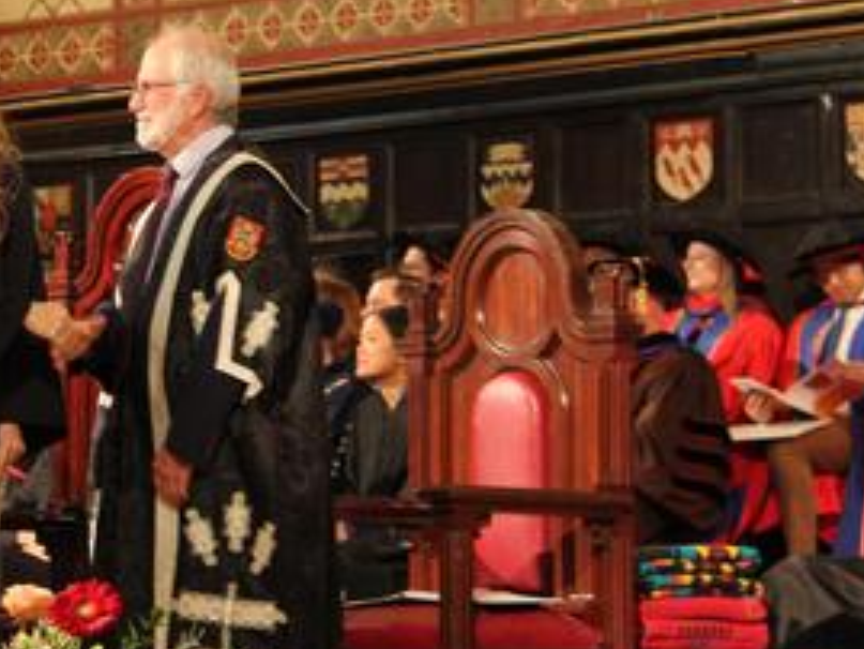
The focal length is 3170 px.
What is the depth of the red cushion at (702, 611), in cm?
798.0
